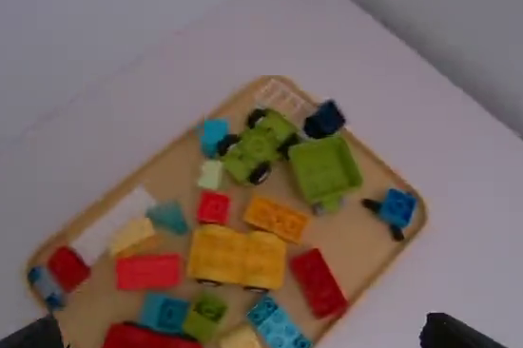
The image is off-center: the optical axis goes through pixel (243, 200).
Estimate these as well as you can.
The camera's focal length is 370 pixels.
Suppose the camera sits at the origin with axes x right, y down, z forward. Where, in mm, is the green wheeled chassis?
(18, -58, 417)
